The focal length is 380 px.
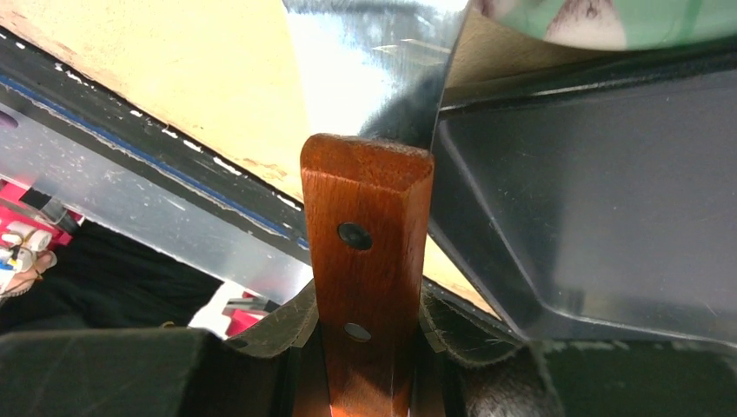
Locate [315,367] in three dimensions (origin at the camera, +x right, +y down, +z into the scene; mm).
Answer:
(-14, 37, 89)

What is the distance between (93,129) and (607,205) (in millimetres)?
306

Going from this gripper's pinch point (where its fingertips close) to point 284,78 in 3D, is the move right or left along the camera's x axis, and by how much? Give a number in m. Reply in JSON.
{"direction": "left", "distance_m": 0.033}

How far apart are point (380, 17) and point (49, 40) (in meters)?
0.208

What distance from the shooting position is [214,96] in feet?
0.573

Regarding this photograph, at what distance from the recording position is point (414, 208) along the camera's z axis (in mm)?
69

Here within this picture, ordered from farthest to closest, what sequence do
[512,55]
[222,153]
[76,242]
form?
1. [76,242]
2. [222,153]
3. [512,55]

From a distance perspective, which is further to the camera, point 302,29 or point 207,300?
point 207,300

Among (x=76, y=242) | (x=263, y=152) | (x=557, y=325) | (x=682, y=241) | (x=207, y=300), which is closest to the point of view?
(x=682, y=241)

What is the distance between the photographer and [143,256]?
2.751 feet

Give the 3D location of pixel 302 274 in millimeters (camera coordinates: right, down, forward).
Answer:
(-82, 68, 421)

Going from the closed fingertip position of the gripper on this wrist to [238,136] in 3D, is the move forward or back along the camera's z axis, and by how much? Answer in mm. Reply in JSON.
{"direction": "forward", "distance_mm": 52}

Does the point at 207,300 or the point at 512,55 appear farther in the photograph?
the point at 207,300

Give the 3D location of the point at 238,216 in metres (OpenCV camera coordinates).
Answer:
(-0.112, 0.002, 0.308)

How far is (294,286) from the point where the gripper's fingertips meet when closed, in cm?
38.0

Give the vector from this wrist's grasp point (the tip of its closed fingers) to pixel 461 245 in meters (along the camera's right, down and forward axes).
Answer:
(0.041, -0.012, 0.023)

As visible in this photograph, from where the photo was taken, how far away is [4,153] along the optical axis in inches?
16.26

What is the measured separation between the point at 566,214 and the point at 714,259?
57 mm

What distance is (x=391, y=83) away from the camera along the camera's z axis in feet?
0.223

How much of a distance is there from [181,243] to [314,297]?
49.5 cm

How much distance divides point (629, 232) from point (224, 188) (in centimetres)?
24.2

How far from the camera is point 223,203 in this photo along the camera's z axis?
11.48 inches

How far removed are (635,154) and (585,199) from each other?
3.1 cm

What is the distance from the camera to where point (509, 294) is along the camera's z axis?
22.2 cm

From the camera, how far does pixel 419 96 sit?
0.068 metres

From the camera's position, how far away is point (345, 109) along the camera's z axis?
7.3 cm

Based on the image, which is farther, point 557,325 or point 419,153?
point 557,325
